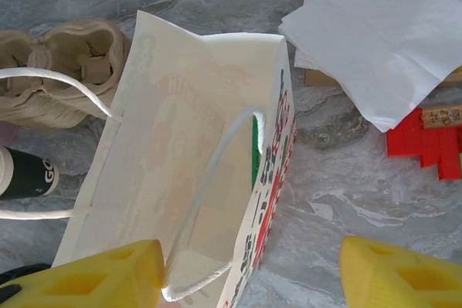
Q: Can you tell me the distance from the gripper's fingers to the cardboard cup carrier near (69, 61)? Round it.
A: About 41 centimeters
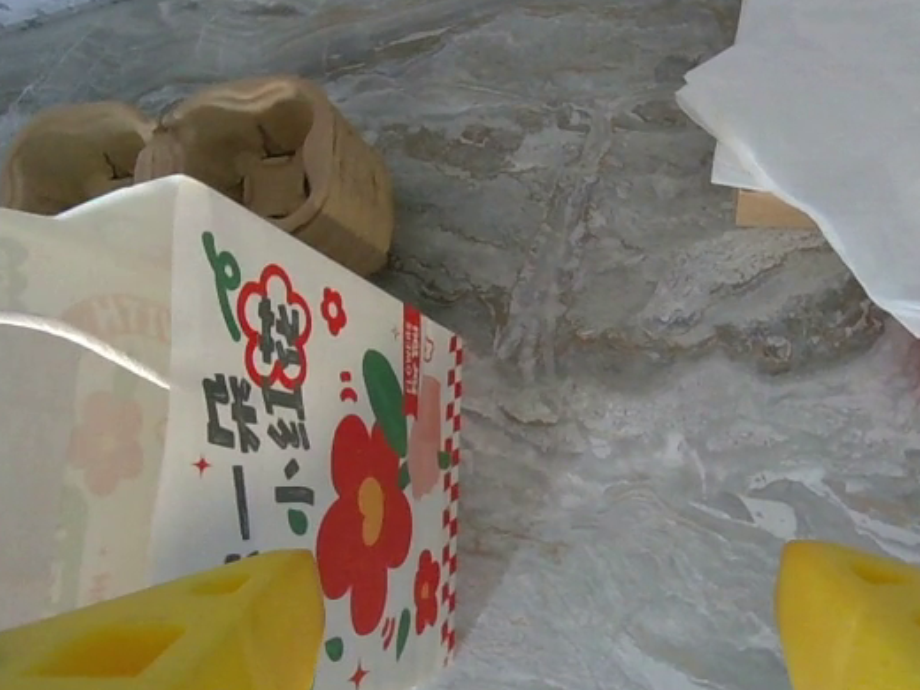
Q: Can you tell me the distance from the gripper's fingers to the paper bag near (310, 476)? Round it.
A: About 22 centimeters
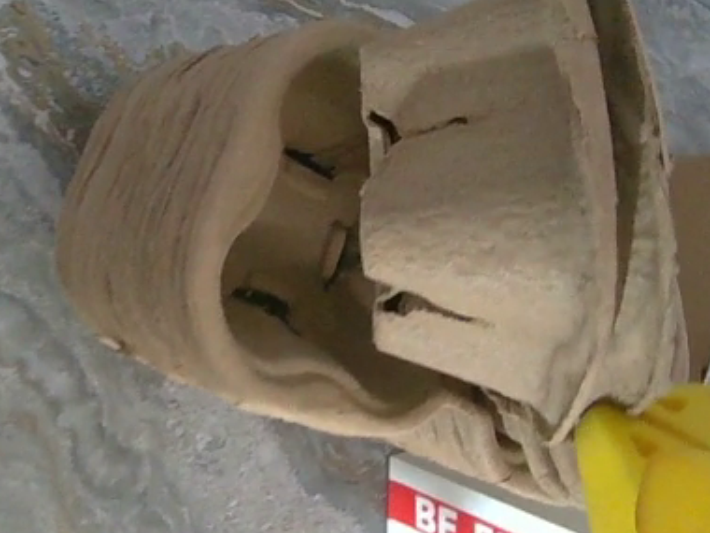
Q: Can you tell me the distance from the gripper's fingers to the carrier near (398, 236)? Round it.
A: About 8 centimeters
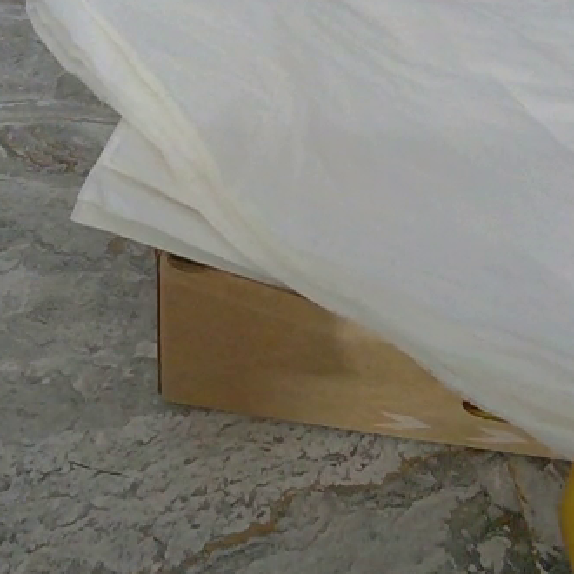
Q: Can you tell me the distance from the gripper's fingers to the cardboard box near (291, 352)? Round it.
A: About 5 centimeters
